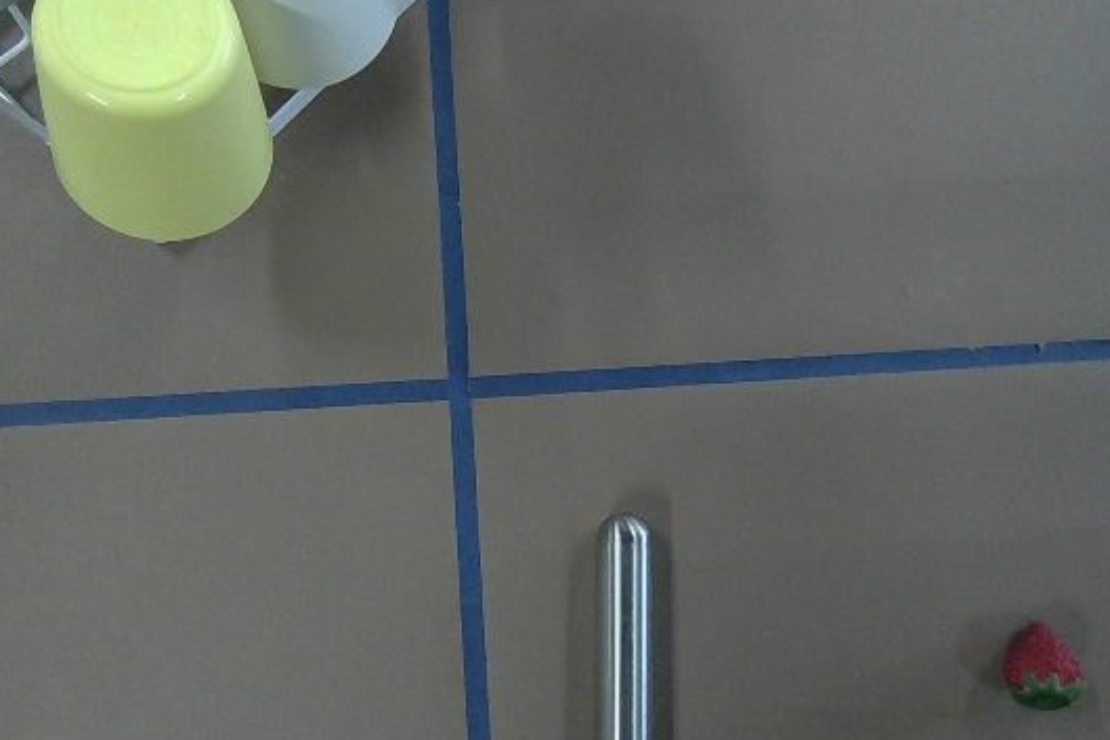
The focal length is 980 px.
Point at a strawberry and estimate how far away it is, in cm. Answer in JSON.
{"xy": [1043, 673], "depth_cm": 40.8}
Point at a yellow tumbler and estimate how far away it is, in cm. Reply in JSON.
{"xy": [150, 86], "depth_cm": 28.2}
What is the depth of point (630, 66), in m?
0.449
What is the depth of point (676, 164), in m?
0.446
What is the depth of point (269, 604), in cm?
42.1
